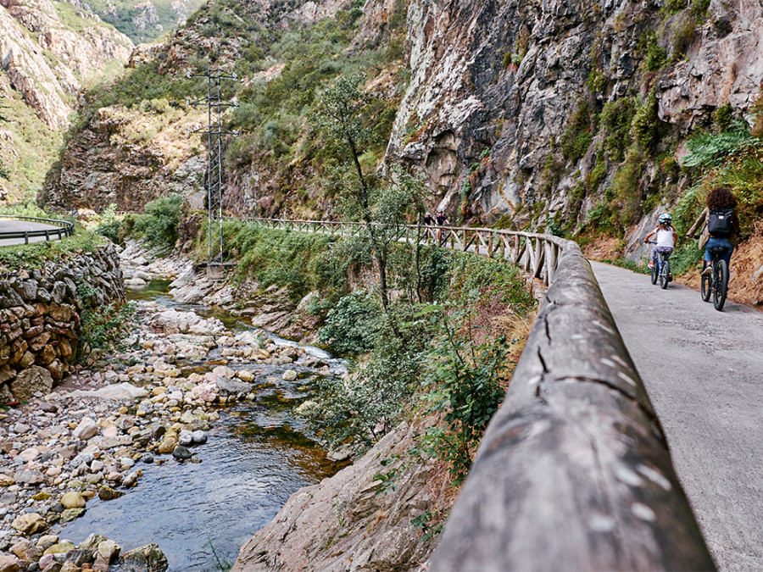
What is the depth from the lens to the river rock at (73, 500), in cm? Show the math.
Edges: (60, 501), (85, 501)
Real size parallel to the image plane ≈ 42.8 cm
Size in pixels = 85 - 60 = 25 px
Focal length ≈ 410 px
Depth = focal length · real size / size in pixels = 410 · 42.8 / 25 = 701.9 cm
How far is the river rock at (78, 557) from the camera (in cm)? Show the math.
Edges: (66, 557), (93, 557)
Real size parallel to the image plane ≈ 37.9 cm
Size in pixels = 93 - 66 = 27 px
Depth = focal length · real size / size in pixels = 410 · 37.9 / 27 = 575.5 cm
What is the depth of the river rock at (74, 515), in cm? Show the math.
Edges: (60, 514), (85, 511)
Real size parallel to the image plane ≈ 40.4 cm
Size in pixels = √((85 - 60)² + (514 - 511)²) = 25 px
Depth = focal length · real size / size in pixels = 410 · 40.4 / 25 = 662.6 cm
